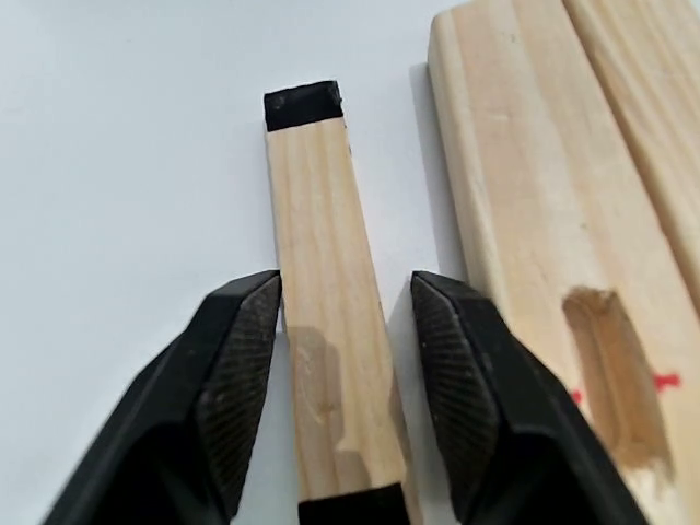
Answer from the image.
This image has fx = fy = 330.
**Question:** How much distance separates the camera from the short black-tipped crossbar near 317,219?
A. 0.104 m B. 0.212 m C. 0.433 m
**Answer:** A.

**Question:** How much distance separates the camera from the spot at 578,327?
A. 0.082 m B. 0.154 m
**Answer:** A.

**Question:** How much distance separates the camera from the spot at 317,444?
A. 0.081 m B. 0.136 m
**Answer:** A.

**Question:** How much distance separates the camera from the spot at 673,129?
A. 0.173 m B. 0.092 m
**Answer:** B.

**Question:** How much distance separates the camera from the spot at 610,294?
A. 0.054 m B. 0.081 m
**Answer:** B.

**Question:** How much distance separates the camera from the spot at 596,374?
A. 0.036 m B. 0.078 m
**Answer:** B.

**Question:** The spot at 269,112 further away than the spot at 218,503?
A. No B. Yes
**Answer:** B.

